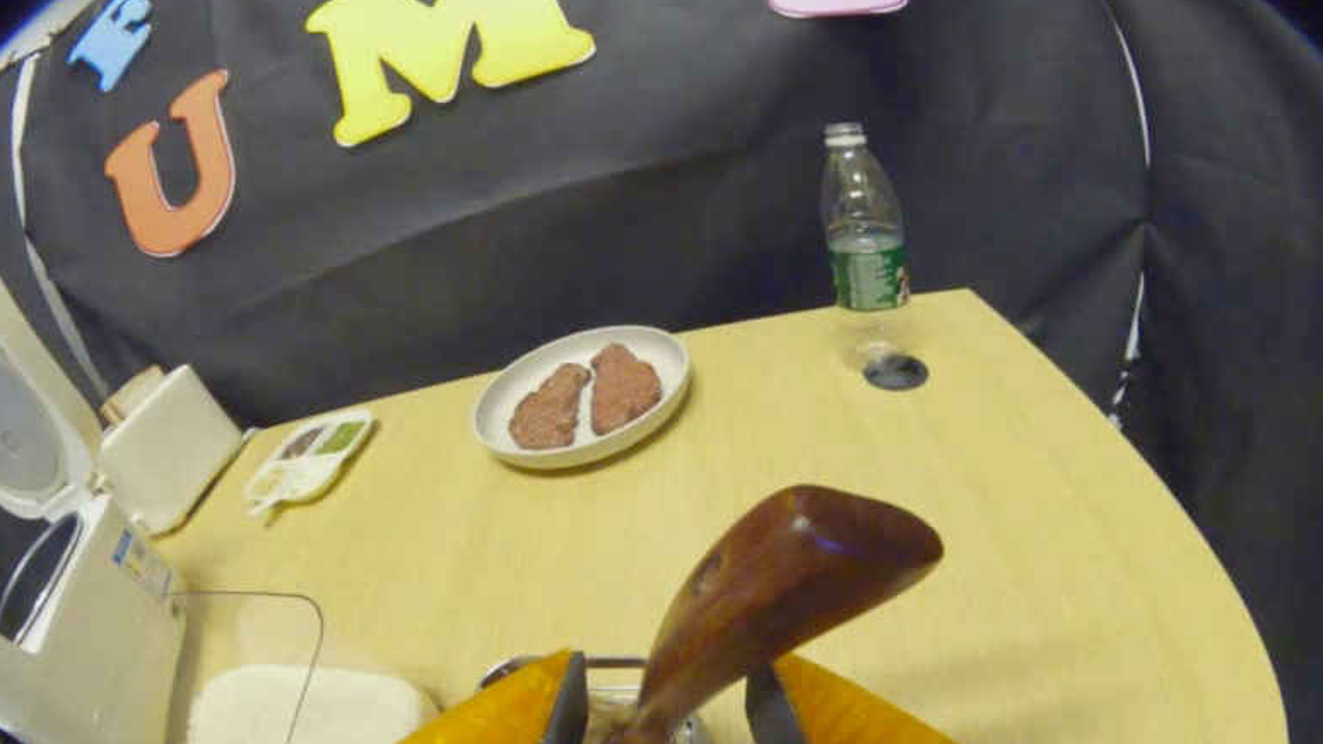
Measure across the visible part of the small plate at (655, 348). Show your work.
True size ≈ 20.4 cm
Edge pixels: (478, 435), (687, 361)
Size in the image = sqrt((687 - 478)^2 + (435 - 361)^2) = 222 px
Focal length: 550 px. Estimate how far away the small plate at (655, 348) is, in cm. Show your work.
Depth = focal length * true size / size in the image = 550 * 20.4 / 222 = 50.5 cm
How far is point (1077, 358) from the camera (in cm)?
65.5
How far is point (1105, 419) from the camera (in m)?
0.30
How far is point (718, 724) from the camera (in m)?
0.22
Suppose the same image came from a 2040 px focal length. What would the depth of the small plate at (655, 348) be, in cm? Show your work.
Depth = focal length * true size / size in the image = 2040 * 20.4 / 222 = 187.5 cm
